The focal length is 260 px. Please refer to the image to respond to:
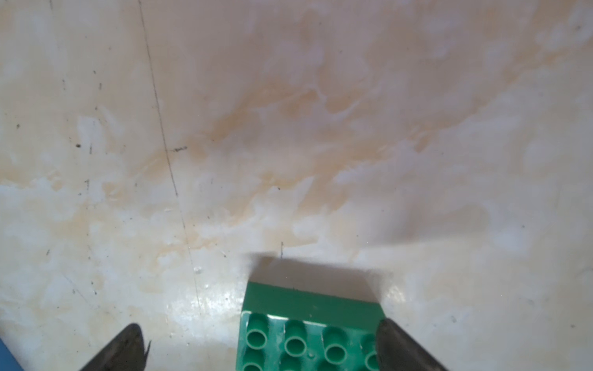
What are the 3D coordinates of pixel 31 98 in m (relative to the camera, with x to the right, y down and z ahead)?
(-0.121, -0.037, 0.105)

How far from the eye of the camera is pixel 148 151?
113 millimetres

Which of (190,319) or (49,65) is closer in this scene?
(49,65)

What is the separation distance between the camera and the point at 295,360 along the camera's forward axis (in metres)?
0.11

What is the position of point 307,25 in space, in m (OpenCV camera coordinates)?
(0.003, -0.058, 0.104)

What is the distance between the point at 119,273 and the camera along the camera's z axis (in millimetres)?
126

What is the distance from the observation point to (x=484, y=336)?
0.14 m

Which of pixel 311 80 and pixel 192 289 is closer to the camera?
pixel 311 80

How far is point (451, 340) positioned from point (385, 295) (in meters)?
0.04

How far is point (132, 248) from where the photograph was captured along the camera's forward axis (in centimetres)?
12.3

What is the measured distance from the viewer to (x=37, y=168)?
0.11 m

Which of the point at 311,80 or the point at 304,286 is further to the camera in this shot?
the point at 304,286

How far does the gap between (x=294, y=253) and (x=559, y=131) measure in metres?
0.11

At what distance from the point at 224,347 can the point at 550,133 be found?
0.17m

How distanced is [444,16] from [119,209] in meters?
0.16

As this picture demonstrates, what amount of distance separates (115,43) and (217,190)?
0.07 metres

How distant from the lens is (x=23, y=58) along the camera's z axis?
10.1cm

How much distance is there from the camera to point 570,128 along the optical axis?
0.383ft

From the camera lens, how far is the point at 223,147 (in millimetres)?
114

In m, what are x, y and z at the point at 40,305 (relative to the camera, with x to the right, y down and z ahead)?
(-0.145, 0.063, 0.130)
